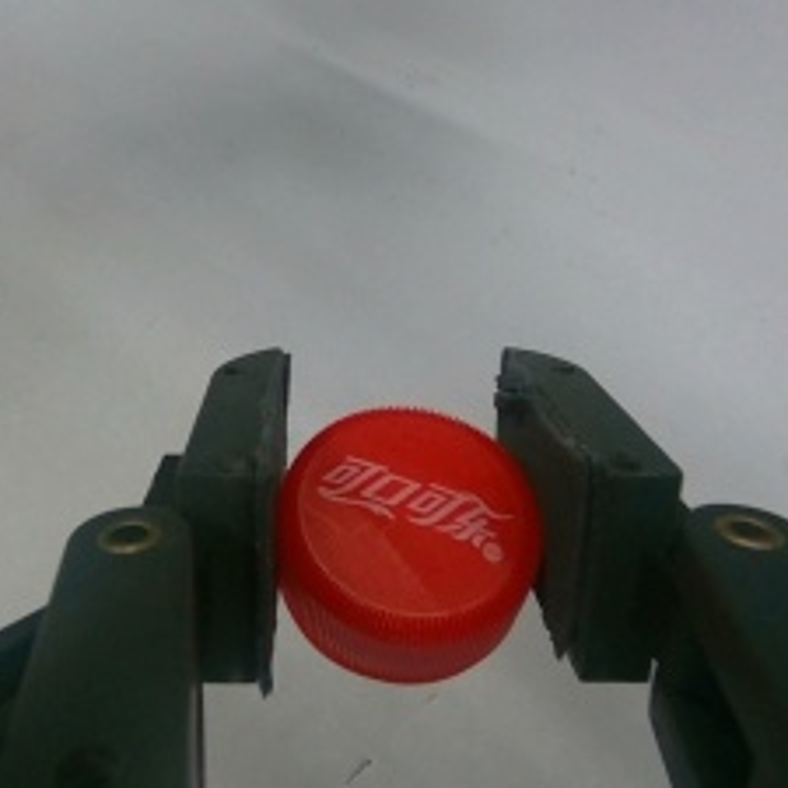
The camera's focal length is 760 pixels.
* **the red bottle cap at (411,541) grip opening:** 2.8 centimetres
